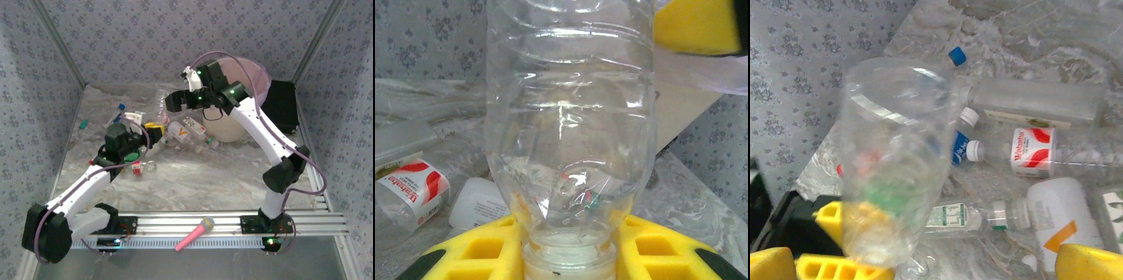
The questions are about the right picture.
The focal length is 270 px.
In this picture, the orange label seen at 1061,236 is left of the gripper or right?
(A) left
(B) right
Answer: B
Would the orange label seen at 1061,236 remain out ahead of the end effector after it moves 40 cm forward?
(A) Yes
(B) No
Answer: B
